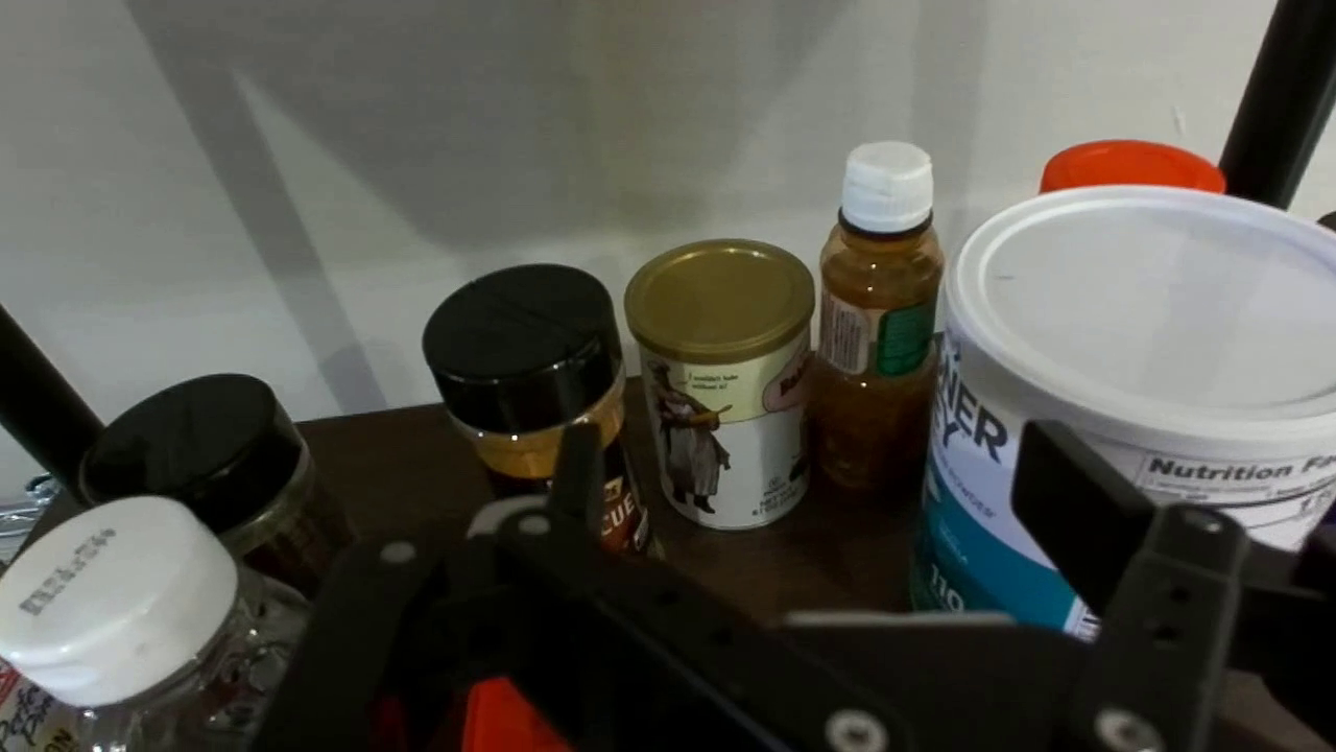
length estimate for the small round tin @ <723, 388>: 120 mm
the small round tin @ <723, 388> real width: 62 mm
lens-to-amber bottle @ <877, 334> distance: 278 mm
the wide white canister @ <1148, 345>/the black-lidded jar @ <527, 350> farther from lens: the black-lidded jar
